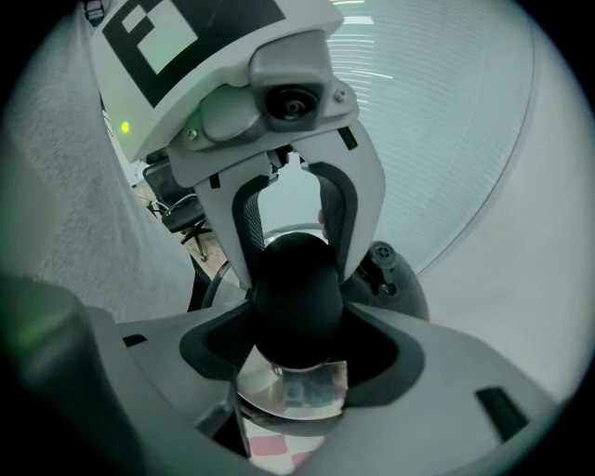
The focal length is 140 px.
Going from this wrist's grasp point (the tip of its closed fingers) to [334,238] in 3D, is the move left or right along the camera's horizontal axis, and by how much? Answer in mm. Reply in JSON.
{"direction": "right", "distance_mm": 36}

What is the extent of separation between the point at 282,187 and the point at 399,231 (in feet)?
1.887

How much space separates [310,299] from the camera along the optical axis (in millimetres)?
79

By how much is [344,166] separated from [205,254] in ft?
5.528

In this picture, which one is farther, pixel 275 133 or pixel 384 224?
pixel 384 224

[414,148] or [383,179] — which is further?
[414,148]

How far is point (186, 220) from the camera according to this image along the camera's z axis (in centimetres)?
111.1

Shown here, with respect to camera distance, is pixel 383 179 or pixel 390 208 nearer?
pixel 383 179

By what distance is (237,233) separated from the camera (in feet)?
0.318

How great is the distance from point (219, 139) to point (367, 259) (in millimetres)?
141

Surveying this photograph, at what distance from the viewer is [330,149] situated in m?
0.077

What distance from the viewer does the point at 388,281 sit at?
0.097m

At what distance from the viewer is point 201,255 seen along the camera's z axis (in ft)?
4.269

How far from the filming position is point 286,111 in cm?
5.8

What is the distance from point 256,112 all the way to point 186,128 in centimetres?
4.4

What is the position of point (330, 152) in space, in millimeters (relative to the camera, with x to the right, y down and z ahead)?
(20, -51, 78)

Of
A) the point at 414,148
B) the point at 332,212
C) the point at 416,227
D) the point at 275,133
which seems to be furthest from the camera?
the point at 416,227

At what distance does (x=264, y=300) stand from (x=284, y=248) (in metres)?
0.041

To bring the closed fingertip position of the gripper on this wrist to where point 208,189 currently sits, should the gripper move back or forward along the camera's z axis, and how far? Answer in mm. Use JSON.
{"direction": "back", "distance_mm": 24}

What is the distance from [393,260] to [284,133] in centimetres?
13.7

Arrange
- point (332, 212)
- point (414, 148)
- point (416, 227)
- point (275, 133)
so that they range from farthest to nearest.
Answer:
point (416, 227) → point (414, 148) → point (332, 212) → point (275, 133)

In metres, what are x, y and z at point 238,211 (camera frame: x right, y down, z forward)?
(-0.042, -0.017, 0.094)

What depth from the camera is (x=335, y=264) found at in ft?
0.327

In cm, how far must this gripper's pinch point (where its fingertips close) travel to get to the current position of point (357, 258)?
6.4

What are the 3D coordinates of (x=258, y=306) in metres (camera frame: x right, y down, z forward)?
(-0.024, 0.042, 0.078)

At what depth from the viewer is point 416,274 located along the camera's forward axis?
0.516 meters

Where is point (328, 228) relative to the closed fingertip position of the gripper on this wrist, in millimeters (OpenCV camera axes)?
(32, -59, 7)
